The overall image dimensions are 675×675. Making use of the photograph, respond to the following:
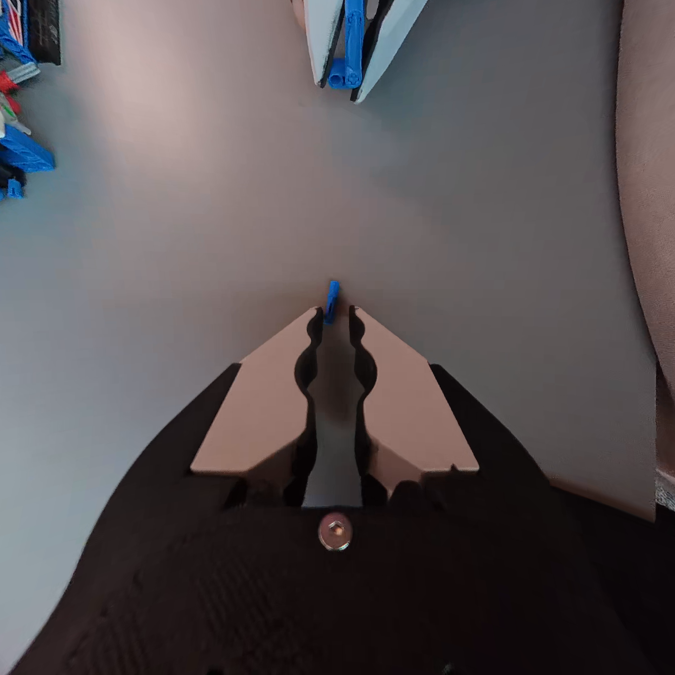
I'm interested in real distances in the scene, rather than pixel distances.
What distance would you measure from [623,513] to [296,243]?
0.22m

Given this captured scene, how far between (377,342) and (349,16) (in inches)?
5.00

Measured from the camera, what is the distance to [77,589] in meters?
0.05

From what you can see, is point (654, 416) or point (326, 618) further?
point (654, 416)

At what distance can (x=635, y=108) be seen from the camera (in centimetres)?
15.4

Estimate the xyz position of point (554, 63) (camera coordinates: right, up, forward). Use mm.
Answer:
(129, 163, 169)

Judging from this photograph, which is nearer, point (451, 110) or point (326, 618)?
point (326, 618)

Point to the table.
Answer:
(182,255)

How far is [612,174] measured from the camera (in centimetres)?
16.4

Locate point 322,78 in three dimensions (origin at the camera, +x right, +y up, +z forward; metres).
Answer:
(-0.007, 0.122, 0.134)

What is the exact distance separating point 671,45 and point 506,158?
0.09 metres

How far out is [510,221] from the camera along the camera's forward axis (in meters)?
0.16

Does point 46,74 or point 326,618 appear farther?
point 46,74

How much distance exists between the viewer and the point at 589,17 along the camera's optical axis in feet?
0.56

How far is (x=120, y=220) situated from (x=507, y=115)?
23.1 centimetres

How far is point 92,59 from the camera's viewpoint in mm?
166

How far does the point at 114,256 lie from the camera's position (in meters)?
0.16

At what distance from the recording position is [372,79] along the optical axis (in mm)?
138
